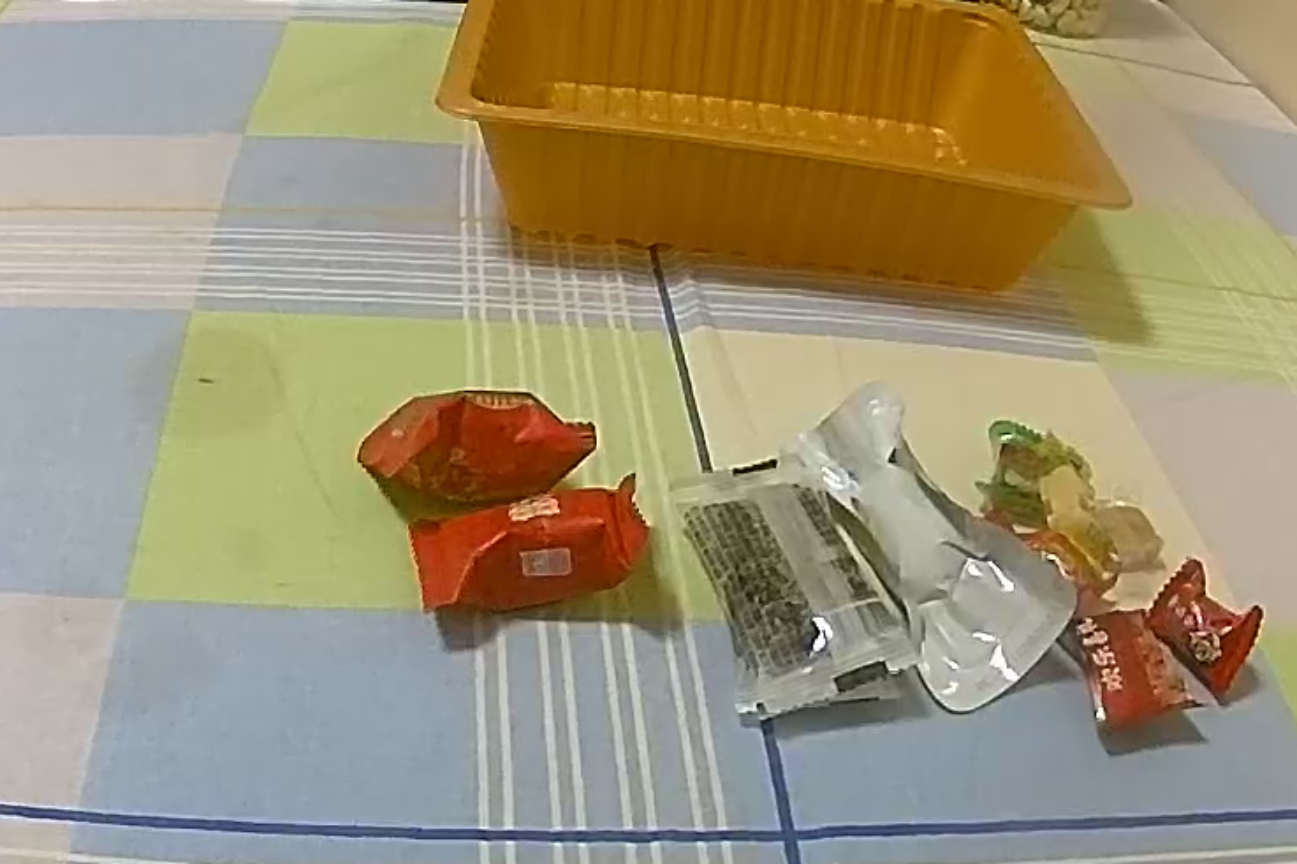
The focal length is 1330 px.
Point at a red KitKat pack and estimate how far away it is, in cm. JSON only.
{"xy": [555, 546], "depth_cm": 35.7}
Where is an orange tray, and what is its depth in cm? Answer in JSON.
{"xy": [681, 157], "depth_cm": 47.7}
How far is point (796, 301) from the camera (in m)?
0.50
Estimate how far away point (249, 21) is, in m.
0.68
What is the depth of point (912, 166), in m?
0.46
